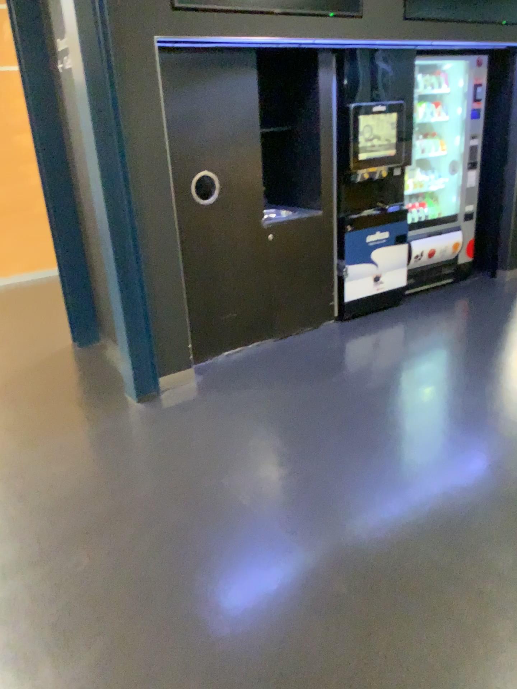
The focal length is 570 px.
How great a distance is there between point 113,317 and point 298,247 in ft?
4.67

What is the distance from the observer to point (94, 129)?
2752mm

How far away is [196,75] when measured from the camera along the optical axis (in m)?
3.17

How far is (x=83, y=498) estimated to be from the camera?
2.43m

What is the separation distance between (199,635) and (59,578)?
0.58 metres

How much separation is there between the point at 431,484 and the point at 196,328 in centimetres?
183

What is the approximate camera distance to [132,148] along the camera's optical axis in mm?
2883

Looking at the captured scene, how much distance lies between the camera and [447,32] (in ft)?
12.4

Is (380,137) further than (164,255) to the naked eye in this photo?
Yes

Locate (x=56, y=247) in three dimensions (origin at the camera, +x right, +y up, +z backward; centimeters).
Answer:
(-138, 61, -390)

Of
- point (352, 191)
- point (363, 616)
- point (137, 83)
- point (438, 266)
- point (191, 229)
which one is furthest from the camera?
point (438, 266)

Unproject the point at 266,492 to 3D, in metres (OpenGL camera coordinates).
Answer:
(0.04, -0.66, -2.40)

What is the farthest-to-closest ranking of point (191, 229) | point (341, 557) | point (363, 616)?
point (191, 229)
point (341, 557)
point (363, 616)

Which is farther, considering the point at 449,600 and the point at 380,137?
the point at 380,137

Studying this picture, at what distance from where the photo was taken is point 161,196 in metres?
3.09

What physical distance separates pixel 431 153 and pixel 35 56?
3.12 meters

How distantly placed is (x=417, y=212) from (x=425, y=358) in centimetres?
169

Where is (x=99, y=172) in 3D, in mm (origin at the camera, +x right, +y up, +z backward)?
(-777, 812, -2797)

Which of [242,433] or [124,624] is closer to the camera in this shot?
[124,624]

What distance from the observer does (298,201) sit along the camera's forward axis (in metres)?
4.02

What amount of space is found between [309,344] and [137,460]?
1623 mm

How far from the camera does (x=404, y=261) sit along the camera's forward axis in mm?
4598

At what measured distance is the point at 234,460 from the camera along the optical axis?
8.67 ft
